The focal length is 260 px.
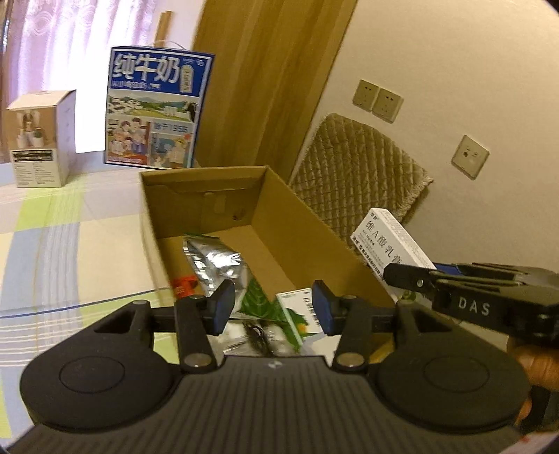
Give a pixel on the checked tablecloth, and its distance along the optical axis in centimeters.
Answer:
(63, 237), 32.1 centimeters

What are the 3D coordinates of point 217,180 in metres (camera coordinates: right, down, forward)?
(-0.082, -0.060, 0.362)

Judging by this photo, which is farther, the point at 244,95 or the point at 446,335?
the point at 244,95

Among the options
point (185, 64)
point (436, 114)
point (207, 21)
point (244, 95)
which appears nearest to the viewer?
point (185, 64)

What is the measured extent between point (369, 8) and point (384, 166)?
0.56 m

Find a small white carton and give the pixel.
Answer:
[38, 139]

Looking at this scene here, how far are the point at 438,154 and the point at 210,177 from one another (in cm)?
57.6

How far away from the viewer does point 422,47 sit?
525 mm

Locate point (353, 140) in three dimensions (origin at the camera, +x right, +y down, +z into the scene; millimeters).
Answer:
(230, -245, 724)

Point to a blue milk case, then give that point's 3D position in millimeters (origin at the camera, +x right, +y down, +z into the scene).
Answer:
(157,111), at (-235, -222, 450)

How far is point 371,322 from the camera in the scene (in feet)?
0.26

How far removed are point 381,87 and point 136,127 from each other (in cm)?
67.3

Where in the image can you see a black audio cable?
[257,334]

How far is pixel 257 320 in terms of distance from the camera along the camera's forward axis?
0.962ft

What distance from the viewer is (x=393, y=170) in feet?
2.07

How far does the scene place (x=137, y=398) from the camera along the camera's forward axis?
0.137ft

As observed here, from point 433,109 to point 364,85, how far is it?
0.24 meters

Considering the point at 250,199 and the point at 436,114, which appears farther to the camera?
the point at 436,114

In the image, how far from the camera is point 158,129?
0.48m

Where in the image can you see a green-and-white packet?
[297,320]

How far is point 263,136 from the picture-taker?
2.628 feet

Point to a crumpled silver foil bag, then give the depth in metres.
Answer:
(213, 262), 0.337 metres

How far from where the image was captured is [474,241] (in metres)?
0.53
